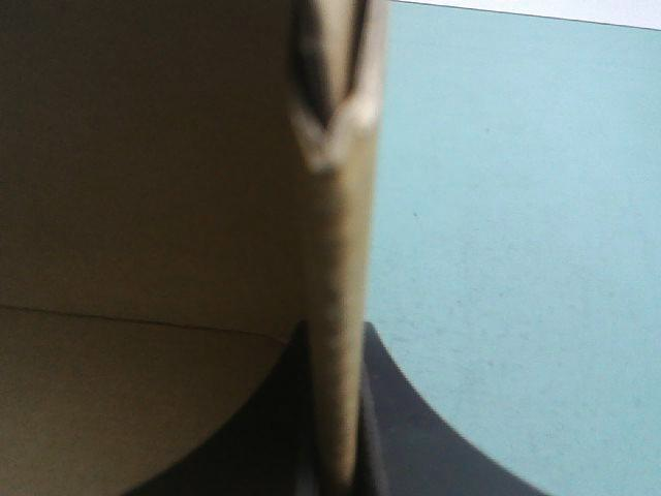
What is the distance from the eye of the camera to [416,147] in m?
0.316

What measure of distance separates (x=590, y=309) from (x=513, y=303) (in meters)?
0.038

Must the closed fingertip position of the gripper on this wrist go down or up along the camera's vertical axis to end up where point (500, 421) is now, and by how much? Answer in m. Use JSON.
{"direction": "down", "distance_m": 0.054}

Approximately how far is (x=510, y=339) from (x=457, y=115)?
0.152 metres

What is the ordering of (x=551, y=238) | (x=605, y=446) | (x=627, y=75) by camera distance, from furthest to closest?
(x=627, y=75)
(x=551, y=238)
(x=605, y=446)

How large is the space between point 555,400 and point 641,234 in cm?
11.6

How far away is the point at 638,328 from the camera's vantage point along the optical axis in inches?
9.91

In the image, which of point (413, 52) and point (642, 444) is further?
point (413, 52)

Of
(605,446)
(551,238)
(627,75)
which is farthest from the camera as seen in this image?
(627,75)

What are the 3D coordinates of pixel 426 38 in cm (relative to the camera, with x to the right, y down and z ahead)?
(7.0, -13.4, 37.2)

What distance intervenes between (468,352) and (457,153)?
0.418ft

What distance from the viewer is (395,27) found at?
14.84 inches

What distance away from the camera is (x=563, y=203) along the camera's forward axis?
295mm

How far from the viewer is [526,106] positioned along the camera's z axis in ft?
1.113

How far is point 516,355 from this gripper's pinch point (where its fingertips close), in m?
0.151

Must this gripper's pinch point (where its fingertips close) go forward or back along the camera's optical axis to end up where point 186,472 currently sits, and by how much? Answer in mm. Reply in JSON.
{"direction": "back", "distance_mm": 59}

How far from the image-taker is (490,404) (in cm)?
22.9

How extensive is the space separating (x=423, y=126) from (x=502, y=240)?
0.091 metres

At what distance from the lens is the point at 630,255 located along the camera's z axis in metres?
0.276

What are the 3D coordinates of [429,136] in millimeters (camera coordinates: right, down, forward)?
(63, -55, 321)

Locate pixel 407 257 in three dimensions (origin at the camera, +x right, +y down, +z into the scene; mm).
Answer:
(41, 18, 271)

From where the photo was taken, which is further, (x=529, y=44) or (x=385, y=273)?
(x=529, y=44)

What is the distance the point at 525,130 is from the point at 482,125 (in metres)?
0.027

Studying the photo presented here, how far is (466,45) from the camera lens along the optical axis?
14.60 inches

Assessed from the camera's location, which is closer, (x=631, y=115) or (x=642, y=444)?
(x=642, y=444)

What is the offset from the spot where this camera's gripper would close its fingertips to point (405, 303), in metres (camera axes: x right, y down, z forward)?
(0.037, 0.008, 0.134)

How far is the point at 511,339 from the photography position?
0.809ft
